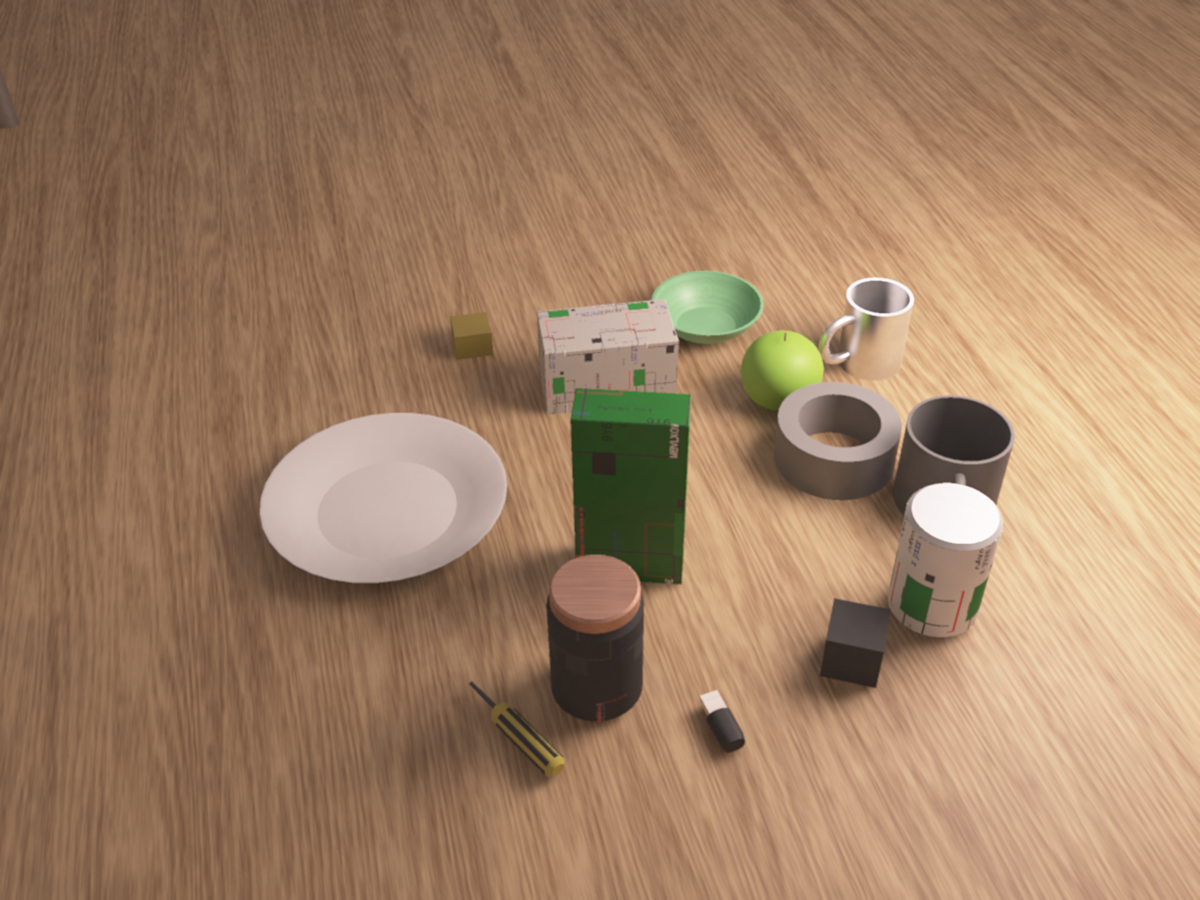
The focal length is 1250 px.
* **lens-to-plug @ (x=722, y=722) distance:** 94.0cm
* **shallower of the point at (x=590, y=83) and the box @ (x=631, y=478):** The box @ (x=631, y=478)
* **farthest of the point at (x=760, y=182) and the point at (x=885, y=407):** The point at (x=760, y=182)
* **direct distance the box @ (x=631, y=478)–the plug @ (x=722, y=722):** 20.0cm
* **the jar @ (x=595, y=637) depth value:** 89.3cm
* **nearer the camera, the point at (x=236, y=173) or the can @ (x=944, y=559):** The can @ (x=944, y=559)
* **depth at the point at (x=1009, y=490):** 114.8cm
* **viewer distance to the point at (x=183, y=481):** 117.1cm
